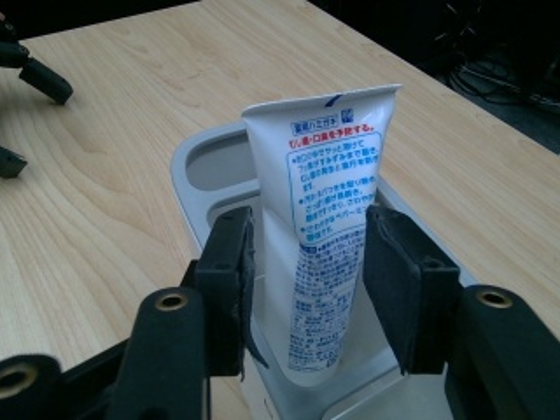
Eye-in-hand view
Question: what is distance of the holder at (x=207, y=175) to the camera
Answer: 17.0 centimeters.

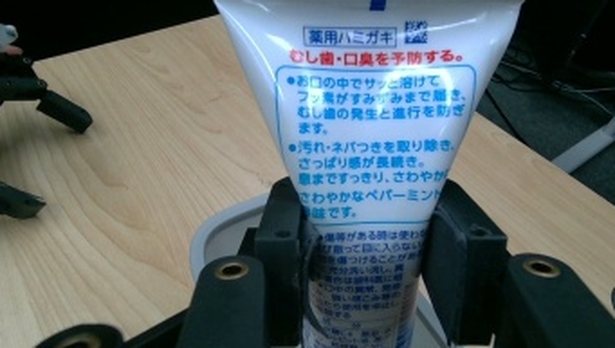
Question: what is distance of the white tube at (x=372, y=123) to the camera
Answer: 7.8 centimeters.

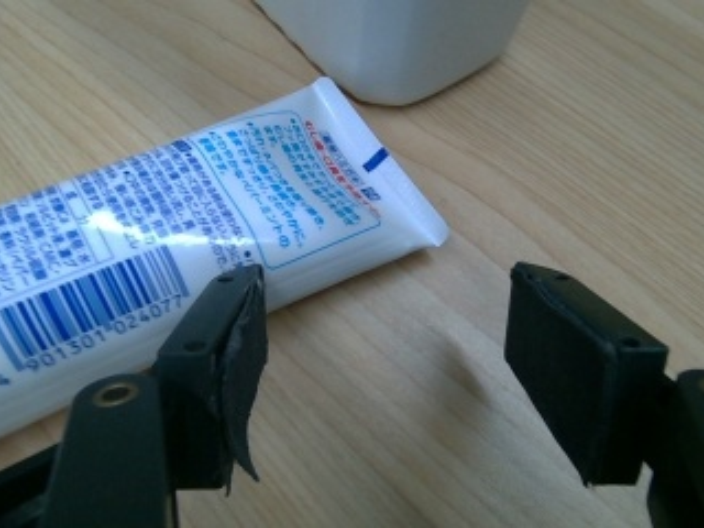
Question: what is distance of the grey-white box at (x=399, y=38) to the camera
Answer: 12.3 centimeters.

